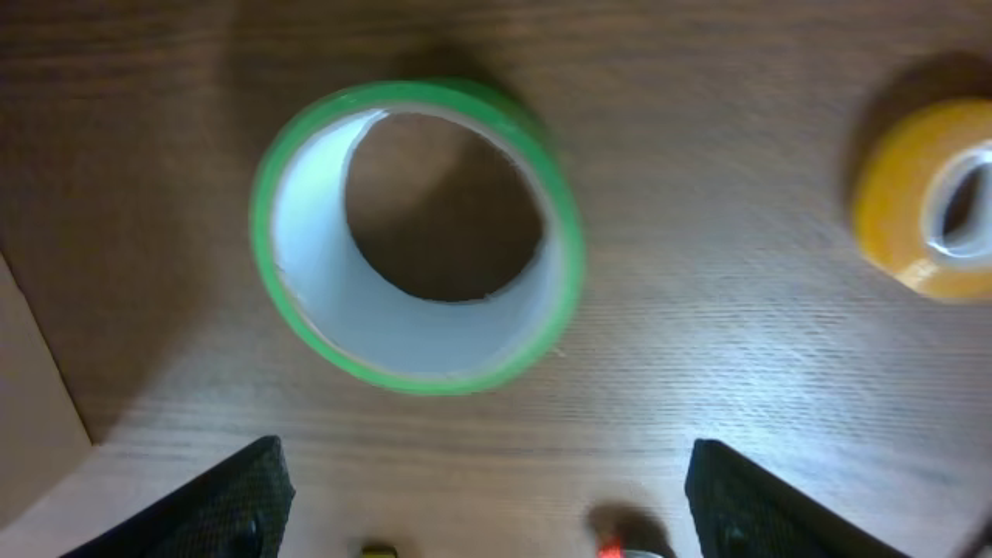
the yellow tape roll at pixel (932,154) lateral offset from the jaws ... 5.0 inches right
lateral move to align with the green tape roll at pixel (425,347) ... 0.9 inches left
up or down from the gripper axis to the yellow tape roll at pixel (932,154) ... up
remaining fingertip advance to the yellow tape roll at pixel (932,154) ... 2.9 inches
